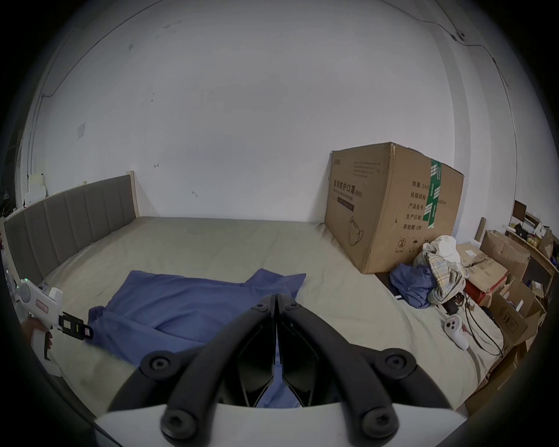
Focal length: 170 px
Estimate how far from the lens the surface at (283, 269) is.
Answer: 59.3 cm
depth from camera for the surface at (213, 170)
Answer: 101.1 cm
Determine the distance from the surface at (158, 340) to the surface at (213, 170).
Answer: 99.7 cm
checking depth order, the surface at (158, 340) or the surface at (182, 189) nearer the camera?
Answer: the surface at (158, 340)
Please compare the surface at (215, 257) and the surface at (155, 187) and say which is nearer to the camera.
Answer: the surface at (215, 257)
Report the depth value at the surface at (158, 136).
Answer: 88.9 cm
